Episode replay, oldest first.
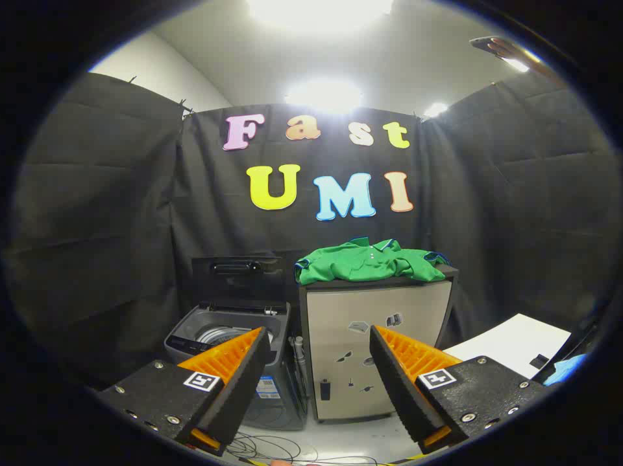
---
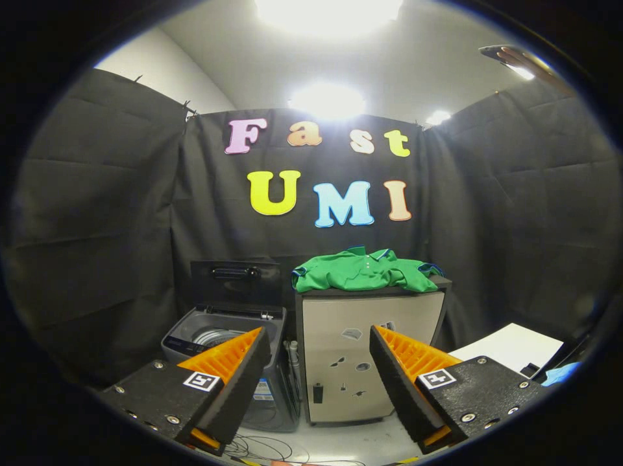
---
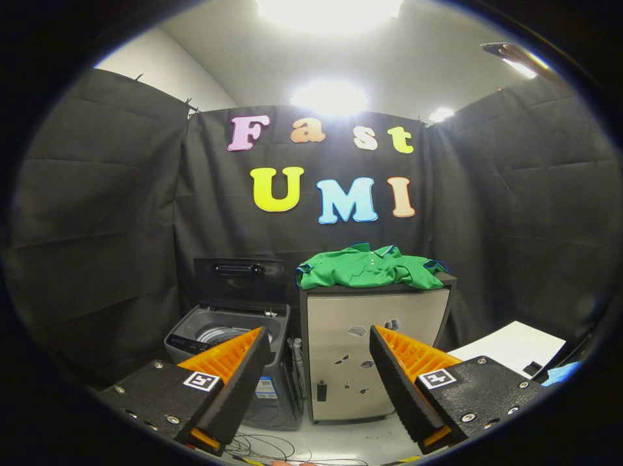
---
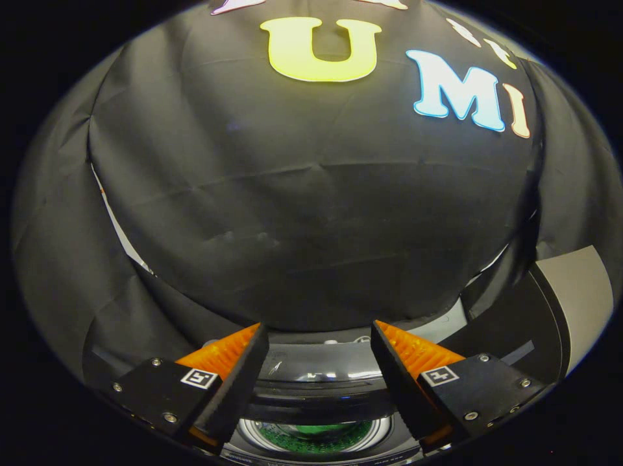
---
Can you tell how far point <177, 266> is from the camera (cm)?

53.1

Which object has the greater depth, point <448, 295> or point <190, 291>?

point <448, 295>

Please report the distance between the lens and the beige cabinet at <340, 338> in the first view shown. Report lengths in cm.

43.7

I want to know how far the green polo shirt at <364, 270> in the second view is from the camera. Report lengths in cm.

54.0

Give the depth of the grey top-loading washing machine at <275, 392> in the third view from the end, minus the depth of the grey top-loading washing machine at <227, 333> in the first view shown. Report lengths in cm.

-21.7

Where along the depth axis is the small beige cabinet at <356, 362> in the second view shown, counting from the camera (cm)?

44.9

